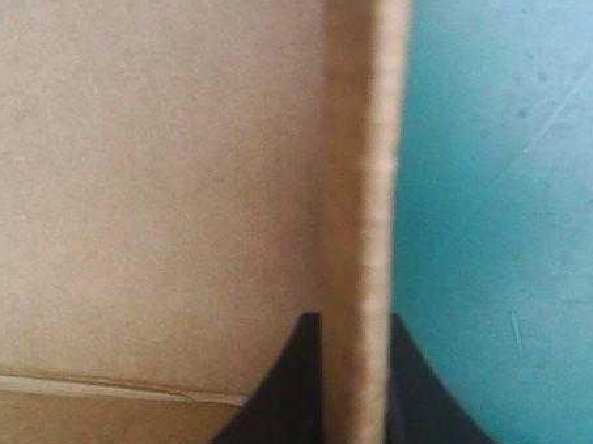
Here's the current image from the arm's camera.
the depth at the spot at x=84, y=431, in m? 0.177 m
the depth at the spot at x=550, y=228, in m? 0.157 m
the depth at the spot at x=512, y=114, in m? 0.151 m
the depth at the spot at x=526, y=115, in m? 0.150 m
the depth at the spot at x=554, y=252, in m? 0.159 m
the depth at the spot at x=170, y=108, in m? 0.164 m
